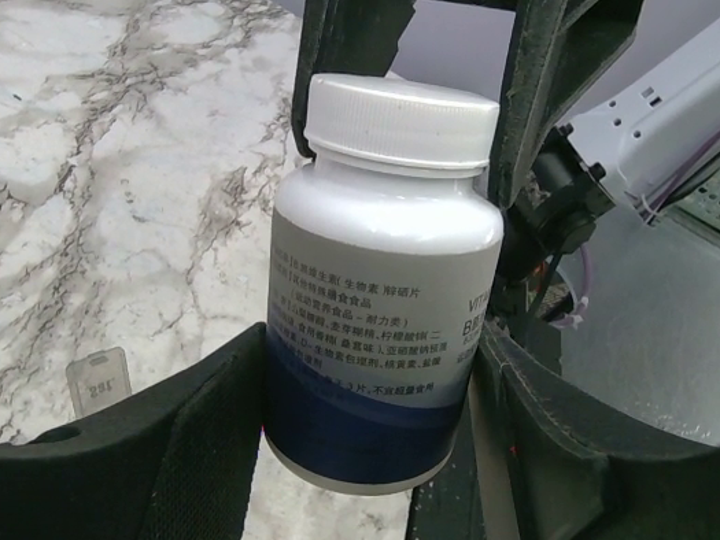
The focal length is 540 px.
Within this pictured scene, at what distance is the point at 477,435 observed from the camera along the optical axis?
0.412ft

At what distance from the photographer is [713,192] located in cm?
78.5

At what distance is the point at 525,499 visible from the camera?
3.25 inches

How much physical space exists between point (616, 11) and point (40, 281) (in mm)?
340

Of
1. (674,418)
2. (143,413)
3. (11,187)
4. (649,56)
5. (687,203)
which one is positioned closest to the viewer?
(143,413)

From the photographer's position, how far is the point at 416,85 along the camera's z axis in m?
0.109

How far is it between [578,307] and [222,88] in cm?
41.8

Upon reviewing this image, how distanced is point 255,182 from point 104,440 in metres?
0.410

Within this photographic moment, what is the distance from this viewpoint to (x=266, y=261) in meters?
0.424

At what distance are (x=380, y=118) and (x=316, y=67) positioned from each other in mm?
35

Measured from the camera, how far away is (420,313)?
0.329 feet

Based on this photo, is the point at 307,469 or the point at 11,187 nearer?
the point at 307,469

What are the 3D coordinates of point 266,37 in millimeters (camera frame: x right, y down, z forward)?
(-105, -262, 610)

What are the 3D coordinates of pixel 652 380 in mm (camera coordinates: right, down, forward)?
(303, 115, 536)

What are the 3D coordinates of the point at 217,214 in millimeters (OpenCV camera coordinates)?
(-111, -44, 430)

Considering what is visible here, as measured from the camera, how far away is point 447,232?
0.097 meters

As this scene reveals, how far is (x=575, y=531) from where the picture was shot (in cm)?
6.1

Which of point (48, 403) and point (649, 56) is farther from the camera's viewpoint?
point (649, 56)

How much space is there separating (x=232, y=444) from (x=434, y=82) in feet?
2.295

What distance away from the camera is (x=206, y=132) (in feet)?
1.571

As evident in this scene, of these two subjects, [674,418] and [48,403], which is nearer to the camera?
[48,403]

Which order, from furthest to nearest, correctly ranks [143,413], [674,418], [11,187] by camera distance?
[674,418] → [11,187] → [143,413]

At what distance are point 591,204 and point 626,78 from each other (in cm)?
35.3
